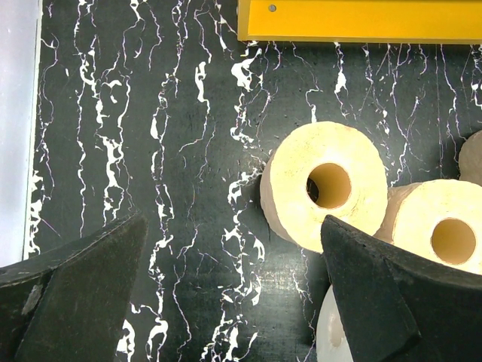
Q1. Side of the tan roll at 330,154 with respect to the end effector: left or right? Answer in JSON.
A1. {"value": "right"}

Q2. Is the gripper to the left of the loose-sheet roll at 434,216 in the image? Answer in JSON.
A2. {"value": true}

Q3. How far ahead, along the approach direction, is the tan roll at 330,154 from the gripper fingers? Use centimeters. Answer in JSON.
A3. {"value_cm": 10.3}

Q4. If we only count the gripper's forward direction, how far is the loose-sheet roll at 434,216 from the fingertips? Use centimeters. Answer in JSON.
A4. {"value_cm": 6.1}

